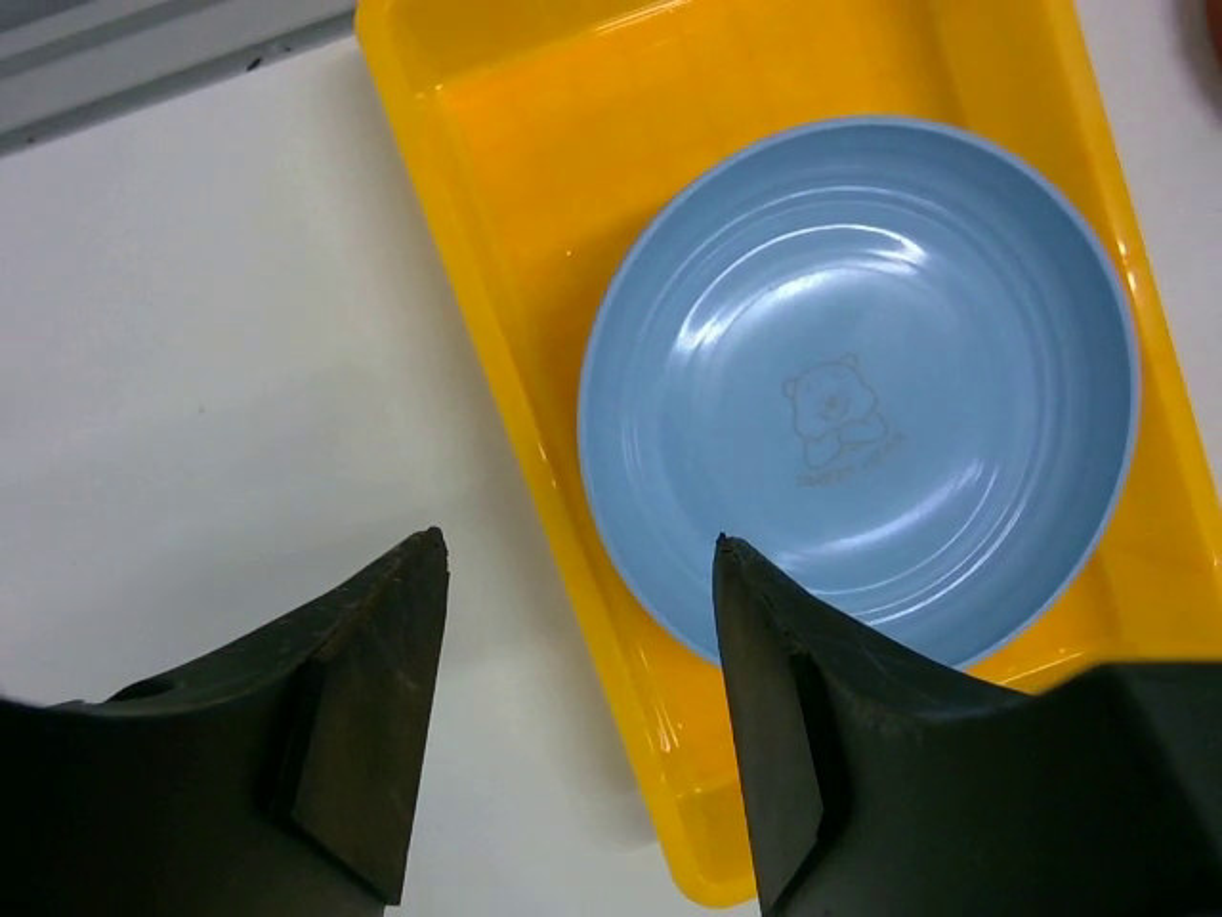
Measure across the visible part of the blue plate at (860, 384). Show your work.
Physical size ≈ 19.8 cm
Edges: (583, 384), (1137, 397)
Apparent size = sqrt((1137 - 583)^2 + (397 - 384)^2) = 554 px
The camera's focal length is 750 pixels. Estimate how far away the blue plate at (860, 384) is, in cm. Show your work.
Distance = focal length * physical size / apparent size = 750 * 19.8 / 554 = 26.8 cm
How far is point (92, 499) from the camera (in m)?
0.332
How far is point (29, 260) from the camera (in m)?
0.323
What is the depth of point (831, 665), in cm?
8.2
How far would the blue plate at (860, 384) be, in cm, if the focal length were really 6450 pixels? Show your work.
Distance = focal length * physical size / apparent size = 6450 * 19.8 / 554 = 230.5 cm
